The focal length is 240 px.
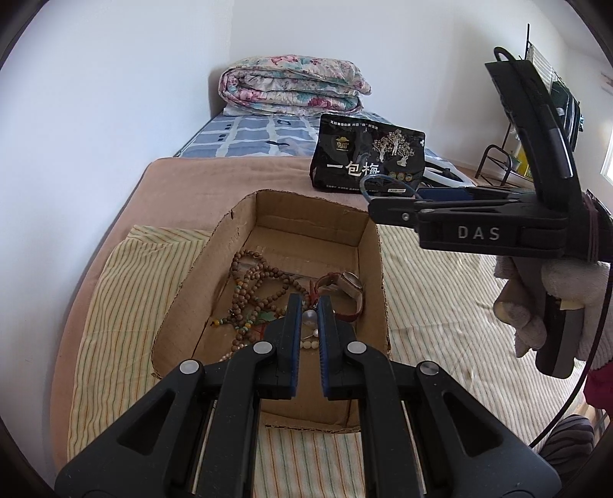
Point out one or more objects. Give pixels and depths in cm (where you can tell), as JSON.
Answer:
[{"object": "pearl pendant", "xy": [309, 317]}, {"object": "wooden beads", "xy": [253, 285], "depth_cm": 25.8}]

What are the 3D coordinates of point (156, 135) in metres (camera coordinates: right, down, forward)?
(-0.391, -0.274, 0.474)

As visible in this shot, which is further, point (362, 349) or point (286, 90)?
point (286, 90)

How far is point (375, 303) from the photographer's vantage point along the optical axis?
0.707 feet

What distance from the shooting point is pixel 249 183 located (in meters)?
0.452

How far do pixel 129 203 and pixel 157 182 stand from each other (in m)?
0.082

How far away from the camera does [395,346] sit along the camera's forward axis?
22.7 centimetres

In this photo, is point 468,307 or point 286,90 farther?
point 286,90

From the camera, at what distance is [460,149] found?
5.714ft

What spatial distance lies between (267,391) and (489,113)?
2.546 m

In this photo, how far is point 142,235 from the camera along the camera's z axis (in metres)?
0.294

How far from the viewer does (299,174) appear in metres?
0.502

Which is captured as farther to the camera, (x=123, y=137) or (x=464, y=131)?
(x=464, y=131)

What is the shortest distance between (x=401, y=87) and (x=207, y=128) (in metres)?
1.409

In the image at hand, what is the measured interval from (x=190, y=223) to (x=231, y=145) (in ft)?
1.322

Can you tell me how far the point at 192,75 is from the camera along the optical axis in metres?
0.623

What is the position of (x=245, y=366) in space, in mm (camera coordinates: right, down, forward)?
(-20, 40, 65)

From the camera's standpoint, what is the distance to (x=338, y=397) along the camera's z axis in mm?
65
